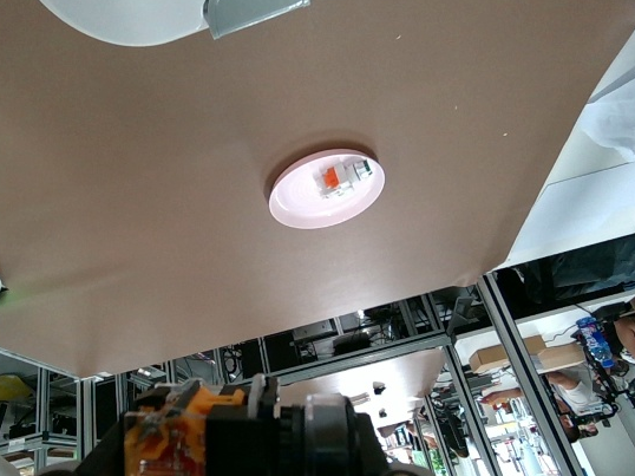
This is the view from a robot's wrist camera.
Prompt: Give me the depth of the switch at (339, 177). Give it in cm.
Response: 66.4

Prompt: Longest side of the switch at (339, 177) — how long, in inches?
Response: 3.2

